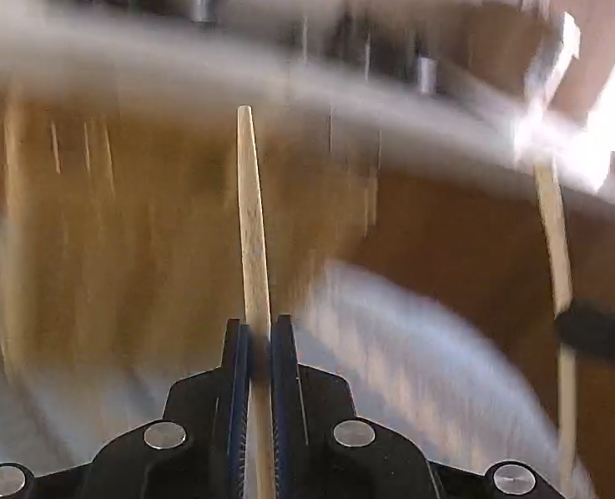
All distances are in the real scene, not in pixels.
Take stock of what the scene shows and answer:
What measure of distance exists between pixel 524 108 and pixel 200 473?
4.046ft

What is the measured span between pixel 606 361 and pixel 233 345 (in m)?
0.134

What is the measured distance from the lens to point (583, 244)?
96.4 centimetres

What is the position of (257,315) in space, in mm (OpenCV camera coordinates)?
(-12, 17, 128)

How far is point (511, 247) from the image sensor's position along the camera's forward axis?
876 millimetres

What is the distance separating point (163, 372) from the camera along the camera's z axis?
30.9cm

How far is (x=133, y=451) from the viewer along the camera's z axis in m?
0.074

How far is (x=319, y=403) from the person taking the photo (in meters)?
0.090

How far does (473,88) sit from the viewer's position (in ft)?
3.521

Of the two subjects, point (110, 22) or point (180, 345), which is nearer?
point (180, 345)

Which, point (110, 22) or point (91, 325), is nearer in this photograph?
point (91, 325)

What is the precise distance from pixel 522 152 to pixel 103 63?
63.8 cm

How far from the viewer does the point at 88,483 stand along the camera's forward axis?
0.065 m

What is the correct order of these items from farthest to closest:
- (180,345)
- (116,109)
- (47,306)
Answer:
(180,345) → (116,109) → (47,306)

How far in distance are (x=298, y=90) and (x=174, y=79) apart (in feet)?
0.438

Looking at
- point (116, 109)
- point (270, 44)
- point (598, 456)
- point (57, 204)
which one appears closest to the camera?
point (57, 204)

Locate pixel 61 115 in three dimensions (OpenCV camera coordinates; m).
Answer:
(-0.126, -0.068, 0.236)

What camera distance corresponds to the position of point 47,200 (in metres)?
0.193

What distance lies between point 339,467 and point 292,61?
599 mm

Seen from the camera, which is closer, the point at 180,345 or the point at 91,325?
the point at 91,325

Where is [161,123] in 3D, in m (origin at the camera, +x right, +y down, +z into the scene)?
(-0.080, -0.069, 0.270)

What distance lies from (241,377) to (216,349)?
8.83 inches

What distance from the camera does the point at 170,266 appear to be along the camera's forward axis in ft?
0.813
